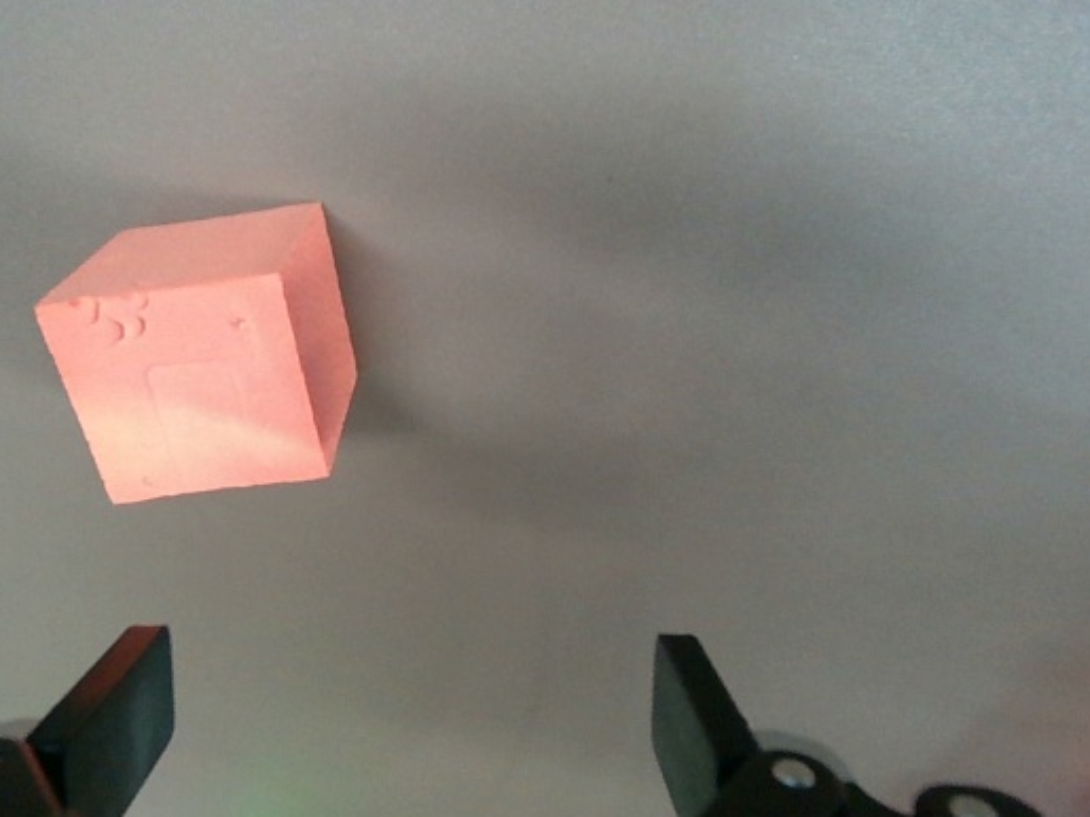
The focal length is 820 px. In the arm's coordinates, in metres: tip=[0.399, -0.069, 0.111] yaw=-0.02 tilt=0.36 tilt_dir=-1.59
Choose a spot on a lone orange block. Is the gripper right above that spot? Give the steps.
Lone orange block: at (206, 356)
Going straight down, the gripper lands at: (432, 393)
Offset right in the picture ≈ -0.053 m
Offset up in the picture ≈ 0.042 m
Picture right, in the arm's axes = (cos(yaw), sin(yaw)) = (cos(-0.02), sin(-0.02)) = (1.000, -0.020)
Picture up, in the arm's axes = (-sin(yaw), cos(yaw)) = (0.020, 1.000)
Move = offset right × picture right + offset up × picture up = -0.053 × (1.000, -0.020) + 0.042 × (0.020, 1.000) = (-0.052, 0.043) m
Target = tip + move = (0.399, -0.069) + (-0.052, 0.043) = (0.347, -0.026) m
Length of the move = √((-0.052)² + 0.043²) = 0.067 m
Lined up (within 0.02 m)? 0.067 ≥ 0.02, so no
